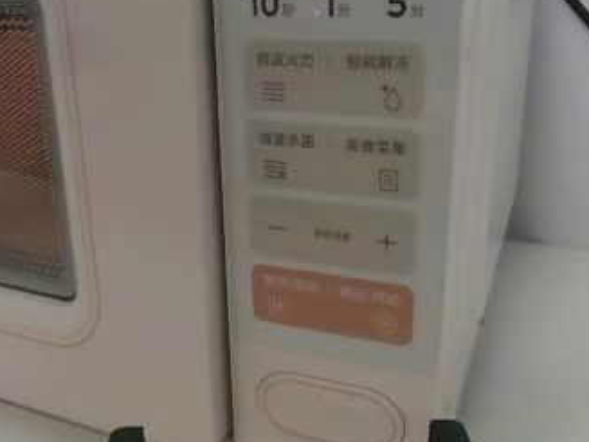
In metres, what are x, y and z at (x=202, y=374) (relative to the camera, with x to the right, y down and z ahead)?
(-0.037, 0.061, 0.284)

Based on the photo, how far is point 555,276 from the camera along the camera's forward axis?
18.43 inches

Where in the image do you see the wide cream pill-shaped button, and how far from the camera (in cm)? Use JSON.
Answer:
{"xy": [332, 414], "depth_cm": 26.8}

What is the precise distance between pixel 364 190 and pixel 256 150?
39mm

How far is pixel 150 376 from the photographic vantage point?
0.29 m

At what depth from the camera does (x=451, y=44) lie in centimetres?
20.7

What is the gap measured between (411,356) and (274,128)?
0.298 feet

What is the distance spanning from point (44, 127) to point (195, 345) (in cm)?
10.4

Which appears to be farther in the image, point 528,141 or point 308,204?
point 528,141

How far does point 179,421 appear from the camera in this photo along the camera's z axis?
298 millimetres

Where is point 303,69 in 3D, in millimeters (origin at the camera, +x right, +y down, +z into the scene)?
(3, -48, 223)

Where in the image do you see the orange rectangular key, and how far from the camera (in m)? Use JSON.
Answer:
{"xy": [335, 305], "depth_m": 0.250}

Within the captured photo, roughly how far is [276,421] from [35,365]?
121 mm

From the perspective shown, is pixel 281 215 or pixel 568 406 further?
pixel 568 406

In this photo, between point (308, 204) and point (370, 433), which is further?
point (370, 433)

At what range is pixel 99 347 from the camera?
0.30 meters

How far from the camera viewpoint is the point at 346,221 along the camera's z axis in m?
0.24

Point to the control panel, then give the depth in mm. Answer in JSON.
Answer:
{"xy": [335, 134], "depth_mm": 227}

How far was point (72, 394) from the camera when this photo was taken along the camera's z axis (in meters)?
0.32

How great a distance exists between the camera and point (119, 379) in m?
0.30
